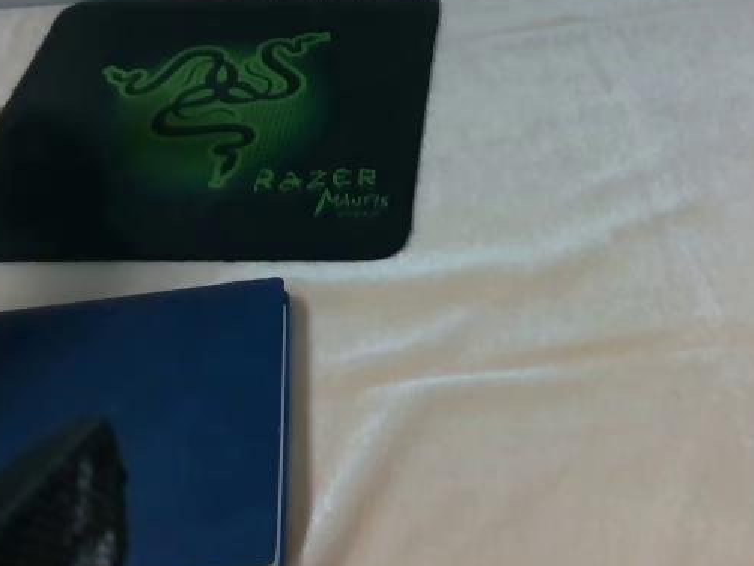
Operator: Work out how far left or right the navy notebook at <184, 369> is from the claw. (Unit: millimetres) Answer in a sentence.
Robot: The horizontal offset in the image from the tool tip to the navy notebook at <184, 369> is 122 millimetres left.
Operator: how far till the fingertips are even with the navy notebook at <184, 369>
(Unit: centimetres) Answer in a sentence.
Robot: The approach depth from the fingertips to the navy notebook at <184, 369> is about 27.8 centimetres.
